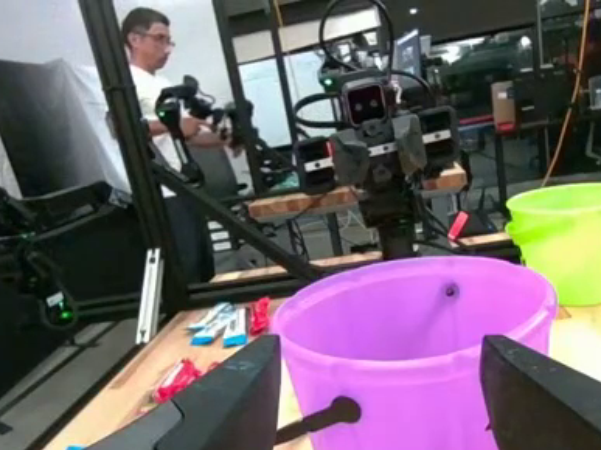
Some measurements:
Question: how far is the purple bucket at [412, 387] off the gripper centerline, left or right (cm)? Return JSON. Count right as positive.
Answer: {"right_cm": 2.1}

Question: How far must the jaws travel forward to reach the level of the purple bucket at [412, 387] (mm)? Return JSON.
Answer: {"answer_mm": 113}

